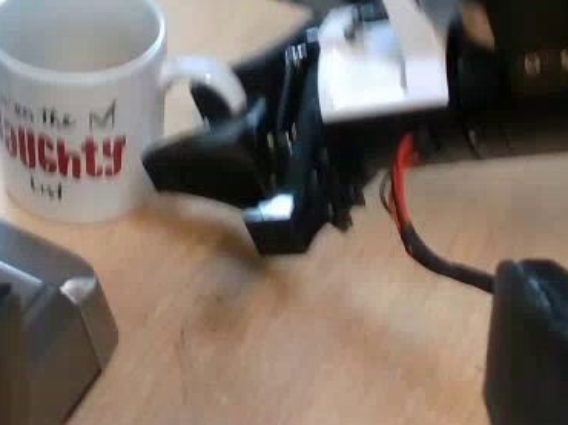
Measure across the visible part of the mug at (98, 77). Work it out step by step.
Real size ≈ 10.4 cm
Endpoints: (3, 166), (163, 18)
Size in the image = √((163 − 3)² + (166 − 18)²) = 218 px
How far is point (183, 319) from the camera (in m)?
0.413
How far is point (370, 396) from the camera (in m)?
0.392
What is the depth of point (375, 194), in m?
0.482
